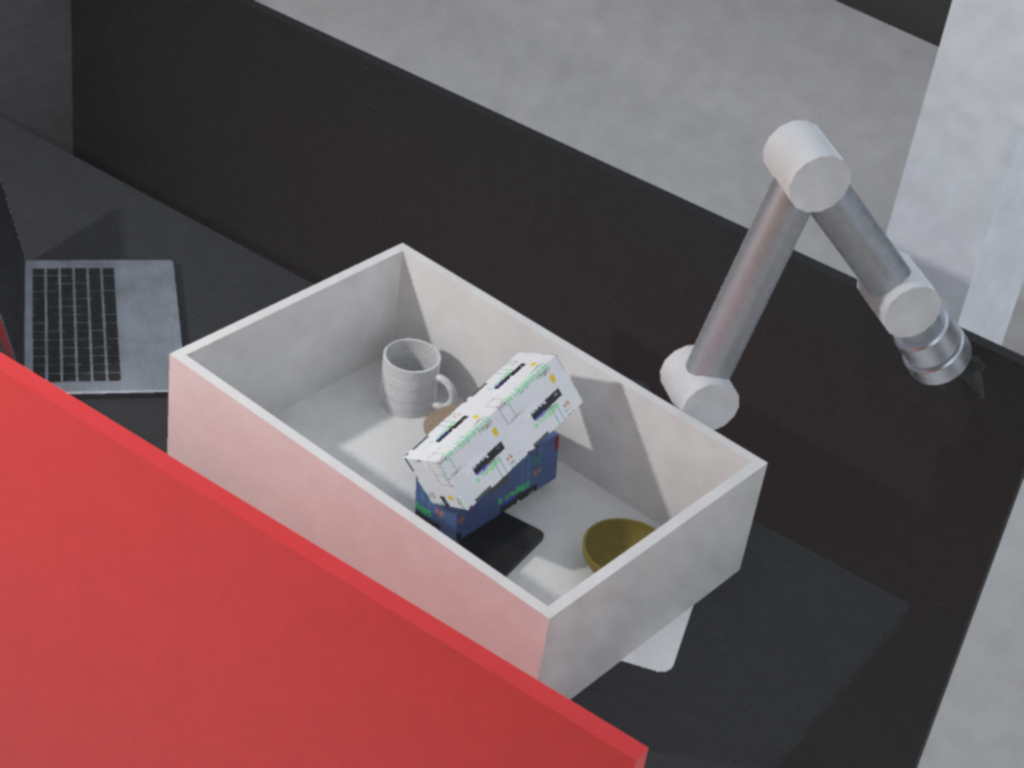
> Estimate the real-world distance between the laptop at (x=88, y=319) and the mug at (x=412, y=379). In metres, please. Round it.
around 0.5 m
> Range to the box at (x=493, y=430)? In metres, please. Round it.
around 2.2 m
> Which is closer to where the photo was taken from, the surface at (x=142, y=185) or the surface at (x=227, y=366)?
the surface at (x=227, y=366)
> If you stretched a string from the surface at (x=227, y=366) straight to the box at (x=493, y=430), how long would it be? In metres, please. Round it.
around 0.4 m
